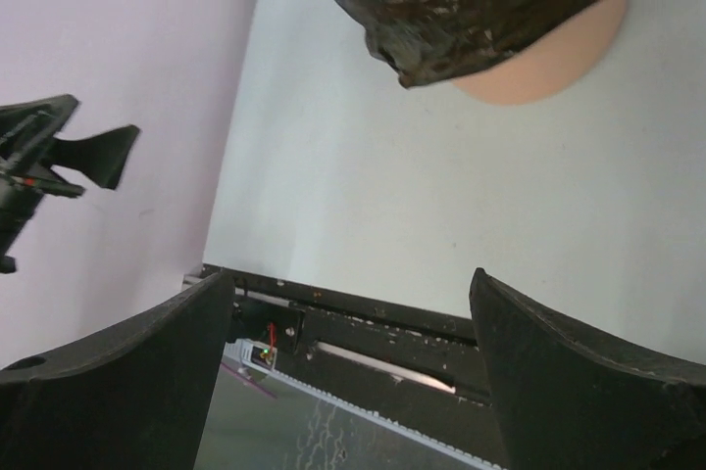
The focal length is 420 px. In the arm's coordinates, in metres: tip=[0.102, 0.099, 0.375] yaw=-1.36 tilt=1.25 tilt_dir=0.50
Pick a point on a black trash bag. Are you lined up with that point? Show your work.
Black trash bag: at (441, 39)
Where the gripper would land, going straight down: (592, 319)
Error right in the picture ≈ -0.047 m
Error up in the picture ≈ 0.232 m
Picture right, in the arm's axes = (cos(yaw), sin(yaw)) = (cos(-1.36), sin(-1.36)) = (0.209, -0.978)
Picture up, in the arm's axes = (-sin(yaw), cos(yaw)) = (0.978, 0.209)
Move = error right · picture right + error up · picture up = -0.047 · (0.209, -0.978) + 0.232 · (0.978, 0.209) = (0.217, 0.094) m
Goal = tip + move = (0.102, 0.099) + (0.217, 0.094) = (0.319, 0.193) m
Length of the move = √(0.217² + 0.094²) = 0.236 m
Lined up (within 0.02 m)? 0.236 ≥ 0.02, so no
